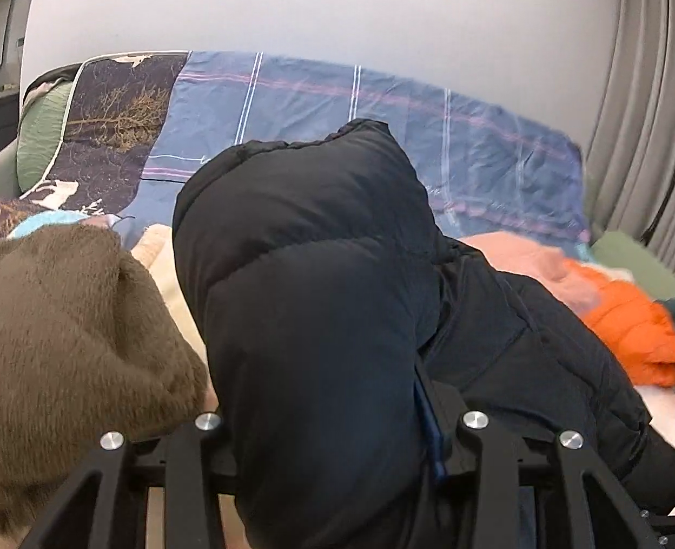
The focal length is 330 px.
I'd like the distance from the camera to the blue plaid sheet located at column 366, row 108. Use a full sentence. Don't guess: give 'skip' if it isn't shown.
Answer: As far as I can tell, the blue plaid sheet located at column 366, row 108 is 91.5 cm from the camera.
